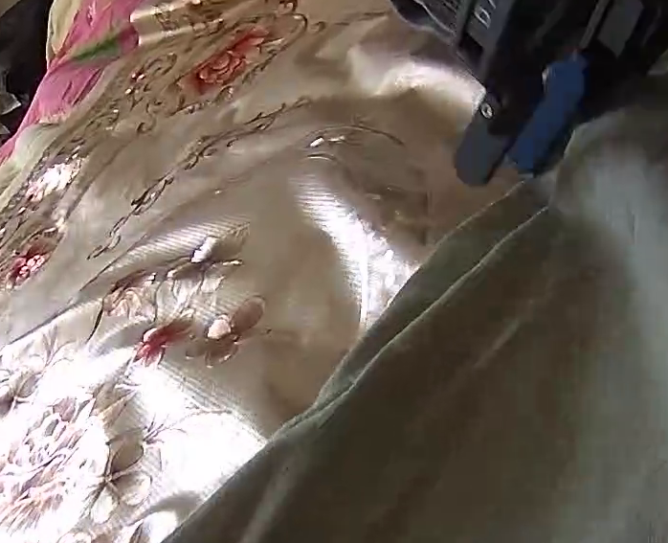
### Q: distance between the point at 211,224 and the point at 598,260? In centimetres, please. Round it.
About 23 centimetres.

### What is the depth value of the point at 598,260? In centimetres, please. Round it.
About 21 centimetres.

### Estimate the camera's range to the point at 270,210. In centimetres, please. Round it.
About 36 centimetres.

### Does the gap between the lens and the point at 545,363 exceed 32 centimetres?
Nope.

